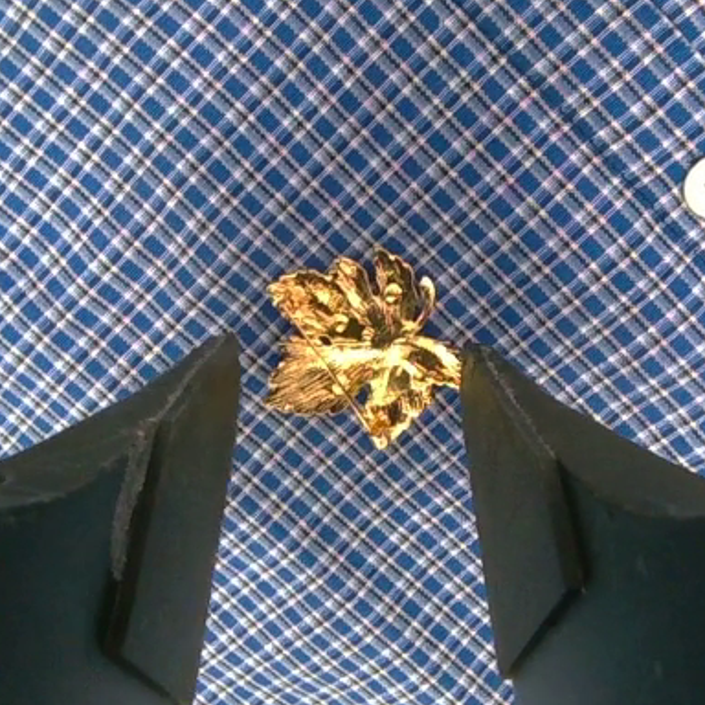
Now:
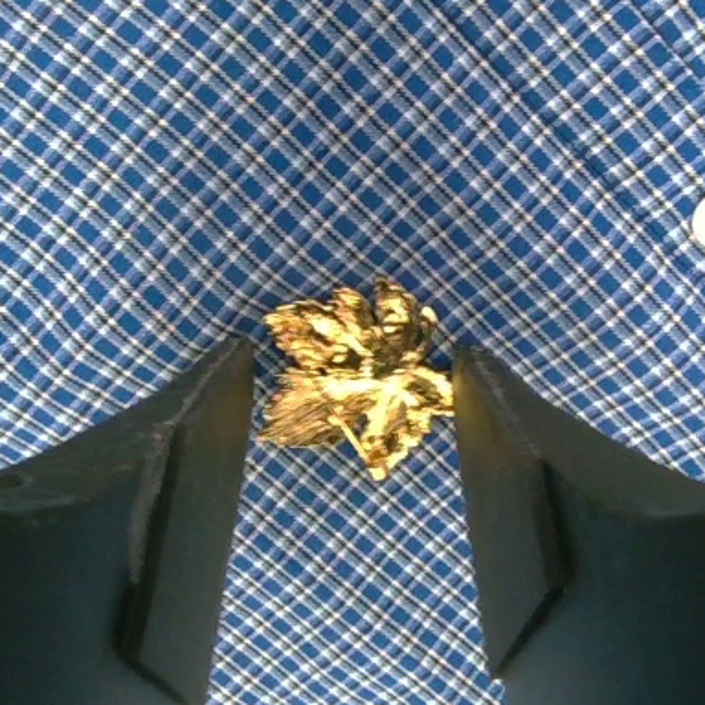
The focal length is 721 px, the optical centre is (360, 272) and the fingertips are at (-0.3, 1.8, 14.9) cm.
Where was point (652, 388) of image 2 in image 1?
[638, 357]
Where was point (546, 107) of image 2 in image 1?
[533, 69]
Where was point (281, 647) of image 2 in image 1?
[265, 610]
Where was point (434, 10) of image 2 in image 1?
out of view
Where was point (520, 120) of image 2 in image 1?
[506, 83]
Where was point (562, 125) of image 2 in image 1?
[549, 88]
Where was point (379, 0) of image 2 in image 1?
out of view
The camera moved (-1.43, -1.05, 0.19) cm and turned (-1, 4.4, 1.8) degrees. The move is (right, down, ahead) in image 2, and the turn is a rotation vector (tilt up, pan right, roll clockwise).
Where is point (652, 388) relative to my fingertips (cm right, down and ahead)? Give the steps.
In image 1: (638, 357)
Lens distortion: small
With the camera's turn undone = (638, 357) rotated by (1, -4.4, -1.8) degrees = (578, 335)
Disparity in x = 578 − 652 = -74 px
Pixels from centre = 578 − 360 = 218 px
Depth = (focal length × move right − pixels from centre × move ahead) ÷ disparity = (721 × (-1.43) − 218 × 0.19) ÷ (-74) = (-1031.03 − 41.42) ÷ (-74) = -1072.45 ÷ (-74) = 14.5 cm
Right of the camera = (x − centre x) × depth ÷ focal length = (652 − 360) × 14.5 ÷ 721 = 5.9 cm
Down from the camera = (y − centre y) × depth ÷ focal length = (388 − 272) × 14.5 ÷ 721 = 2.3 cm
Offset = (right, down, depth) − fingertips = (5.9, 2.3, 14.5) − (-0.3, 1.8, 14.9) = (6.2, 0.5, -0.4) cm
Between the fingers? no
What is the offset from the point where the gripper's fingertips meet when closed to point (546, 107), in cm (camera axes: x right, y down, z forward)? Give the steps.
In image 1: (533, 69)
Lens distortion: small
With the camera's turn undone = (533, 69) rotated by (1, -4.4, -1.8) degrees = (470, 54)
Disparity in x = 470 − 546 = -76 px
Pixels from centre = 470 − 360 = 110 px
Depth = (focal length × move right − pixels from centre × move ahead) ÷ disparity = (721 × (-1.43) − 110 × 0.19) ÷ (-76) = (-1031.03 − 20.9) ÷ (-76) = -1051.93 ÷ (-76) = 13.8 cm
Right of the camera = (x − centre x) × depth ÷ focal length = (546 − 360) × 13.8 ÷ 721 = 3.6 cm
Down from the camera = (y − centre y) × depth ÷ focal length = (107 − 272) × 13.8 ÷ 721 = -3.2 cm
Offset = (right, down, depth) − fingertips = (3.6, -3.2, 13.8) − (-0.3, 1.8, 14.9) = (3.9, -5.0, -1.1) cm
Between the fingers? no
